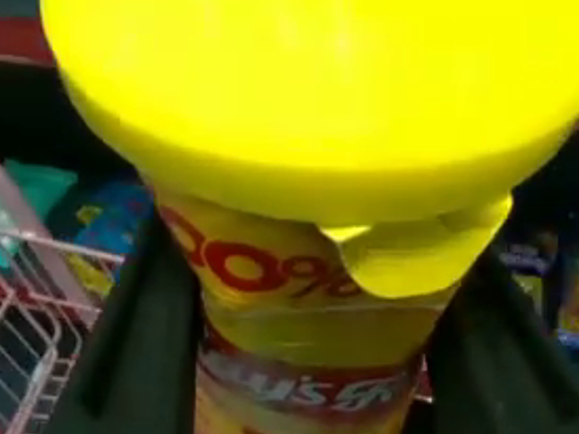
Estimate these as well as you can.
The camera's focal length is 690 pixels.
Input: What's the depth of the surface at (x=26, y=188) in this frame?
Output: I'd say 1.052 m.
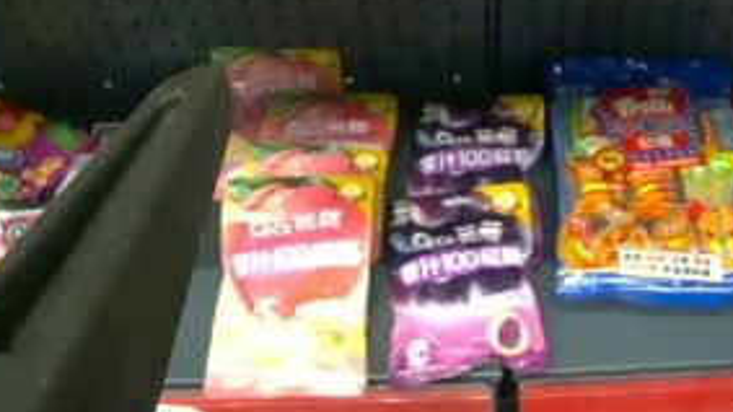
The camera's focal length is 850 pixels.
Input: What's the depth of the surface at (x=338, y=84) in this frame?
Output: I'd say 0.760 m.
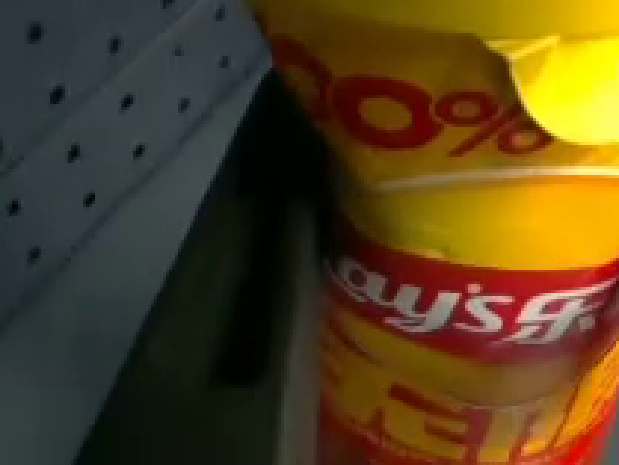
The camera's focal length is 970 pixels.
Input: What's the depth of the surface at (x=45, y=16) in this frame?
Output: I'd say 0.278 m.
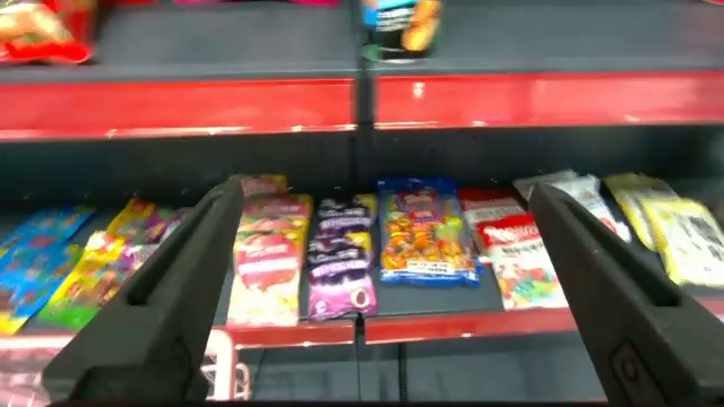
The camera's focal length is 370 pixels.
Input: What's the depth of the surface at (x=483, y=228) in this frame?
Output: I'd say 0.660 m.
